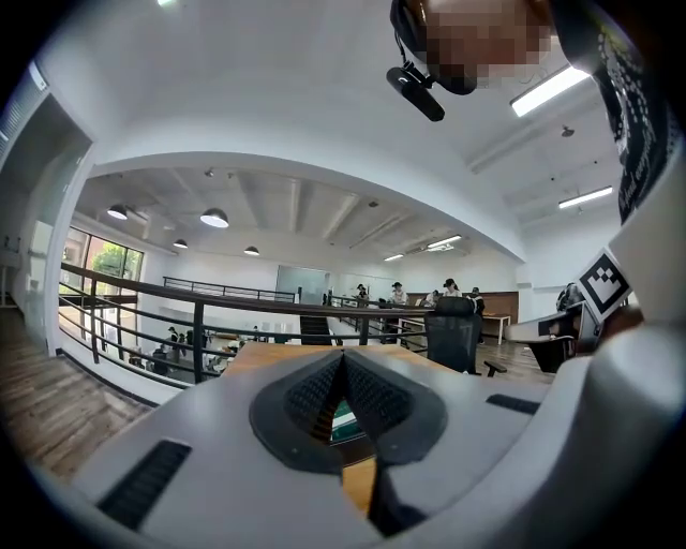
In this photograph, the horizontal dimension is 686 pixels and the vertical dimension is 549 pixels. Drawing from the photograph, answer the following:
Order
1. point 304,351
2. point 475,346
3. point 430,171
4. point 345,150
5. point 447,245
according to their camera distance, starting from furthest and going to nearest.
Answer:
point 447,245
point 430,171
point 345,150
point 475,346
point 304,351

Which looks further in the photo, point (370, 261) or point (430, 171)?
point (370, 261)

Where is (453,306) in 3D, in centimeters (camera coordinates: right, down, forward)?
(96.9, 30.3, 122.1)

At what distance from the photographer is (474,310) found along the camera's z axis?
3.844ft

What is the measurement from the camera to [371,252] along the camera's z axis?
6.518 m

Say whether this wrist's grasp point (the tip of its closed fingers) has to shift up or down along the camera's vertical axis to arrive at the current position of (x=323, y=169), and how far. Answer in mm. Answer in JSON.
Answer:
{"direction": "up", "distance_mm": 931}

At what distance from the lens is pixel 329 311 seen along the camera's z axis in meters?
1.187

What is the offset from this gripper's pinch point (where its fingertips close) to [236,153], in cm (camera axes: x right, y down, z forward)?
(-88.1, -102.7, 91.1)

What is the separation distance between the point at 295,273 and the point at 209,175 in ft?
14.805

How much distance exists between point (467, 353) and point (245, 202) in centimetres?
556.7

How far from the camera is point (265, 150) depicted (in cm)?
109.8

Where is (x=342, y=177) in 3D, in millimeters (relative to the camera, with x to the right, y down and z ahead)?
(5, -850, 1343)

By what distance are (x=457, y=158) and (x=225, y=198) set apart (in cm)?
567.6

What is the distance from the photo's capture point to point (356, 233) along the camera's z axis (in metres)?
6.007

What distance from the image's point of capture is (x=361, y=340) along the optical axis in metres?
1.247

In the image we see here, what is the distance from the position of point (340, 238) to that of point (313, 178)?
16.854ft

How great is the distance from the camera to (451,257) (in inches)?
196.93

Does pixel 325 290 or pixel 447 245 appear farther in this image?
pixel 325 290

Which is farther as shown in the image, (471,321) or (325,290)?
(325,290)

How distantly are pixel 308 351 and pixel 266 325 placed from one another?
17.828 ft

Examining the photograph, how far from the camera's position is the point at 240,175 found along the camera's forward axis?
306.5 cm

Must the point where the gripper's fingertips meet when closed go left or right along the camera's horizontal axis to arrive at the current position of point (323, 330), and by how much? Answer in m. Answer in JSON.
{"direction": "left", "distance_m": 0.651}

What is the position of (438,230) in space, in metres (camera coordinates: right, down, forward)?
(3.048, -1.300, 4.562)

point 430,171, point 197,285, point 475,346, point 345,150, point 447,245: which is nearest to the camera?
point 475,346

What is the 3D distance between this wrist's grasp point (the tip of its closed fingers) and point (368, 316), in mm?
1225

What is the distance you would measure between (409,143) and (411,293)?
17.990 feet

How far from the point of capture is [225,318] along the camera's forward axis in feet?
15.930
